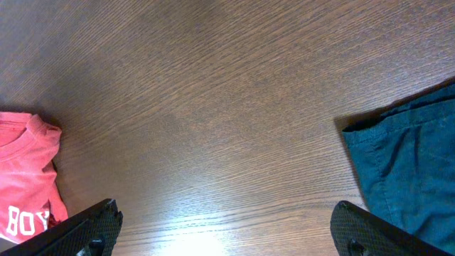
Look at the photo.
the navy garment @ x=408, y=163 ahead of fingertips along the gripper's pointing direction: 10 centimeters
the navy garment @ x=408, y=163 left/right of gripper: right
